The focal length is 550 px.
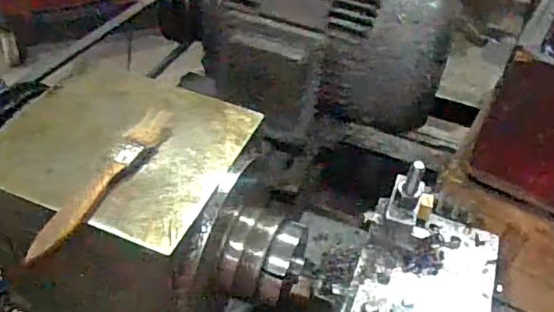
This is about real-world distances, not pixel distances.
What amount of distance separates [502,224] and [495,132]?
0.357ft

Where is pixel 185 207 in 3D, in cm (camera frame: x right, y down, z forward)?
(-6.3, 3.6, 38.0)

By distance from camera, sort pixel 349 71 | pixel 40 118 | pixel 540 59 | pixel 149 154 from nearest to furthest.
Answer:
pixel 149 154 < pixel 40 118 < pixel 540 59 < pixel 349 71

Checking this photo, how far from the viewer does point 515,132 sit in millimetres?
542

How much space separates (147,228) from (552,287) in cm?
46.8

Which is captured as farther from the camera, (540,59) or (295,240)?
(540,59)

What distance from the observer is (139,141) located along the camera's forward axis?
1.328ft

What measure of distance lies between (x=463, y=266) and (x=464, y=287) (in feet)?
0.069

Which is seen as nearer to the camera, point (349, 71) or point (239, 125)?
point (239, 125)

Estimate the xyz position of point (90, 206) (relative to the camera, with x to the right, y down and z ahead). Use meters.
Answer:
(-0.123, 0.033, 0.365)

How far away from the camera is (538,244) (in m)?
0.591

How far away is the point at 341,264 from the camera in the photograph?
0.528 m

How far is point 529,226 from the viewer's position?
0.588 metres

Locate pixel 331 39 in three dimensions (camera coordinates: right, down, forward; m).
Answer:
(0.061, -0.132, 0.627)

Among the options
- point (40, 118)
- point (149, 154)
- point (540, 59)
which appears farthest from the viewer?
point (540, 59)

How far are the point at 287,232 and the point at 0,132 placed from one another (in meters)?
0.229

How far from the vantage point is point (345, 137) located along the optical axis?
86.9 centimetres

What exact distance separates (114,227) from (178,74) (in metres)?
0.413

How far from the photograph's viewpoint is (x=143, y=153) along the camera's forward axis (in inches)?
15.79

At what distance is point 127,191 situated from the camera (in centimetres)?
38.2

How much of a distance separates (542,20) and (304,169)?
0.312m

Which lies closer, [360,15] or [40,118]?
[40,118]

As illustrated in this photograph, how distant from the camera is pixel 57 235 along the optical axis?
34.3 centimetres
